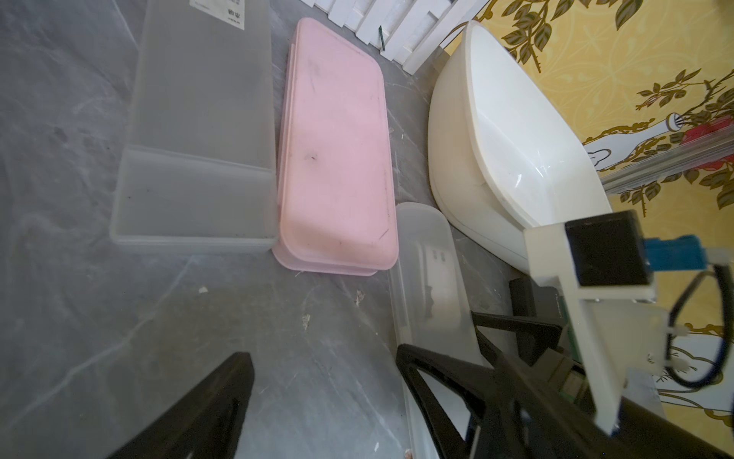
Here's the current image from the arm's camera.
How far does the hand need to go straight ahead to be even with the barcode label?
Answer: 6.1 in
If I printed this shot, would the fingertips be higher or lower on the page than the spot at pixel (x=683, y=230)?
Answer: Lower
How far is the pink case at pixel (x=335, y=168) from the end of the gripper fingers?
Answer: 4.9 in
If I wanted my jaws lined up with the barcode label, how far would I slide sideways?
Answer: Left by 3.8 in
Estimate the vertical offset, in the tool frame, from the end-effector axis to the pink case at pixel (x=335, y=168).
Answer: Up by 1.5 in
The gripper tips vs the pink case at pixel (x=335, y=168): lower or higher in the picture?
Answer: Lower
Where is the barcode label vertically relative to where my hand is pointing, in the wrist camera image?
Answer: Up by 5.0 in
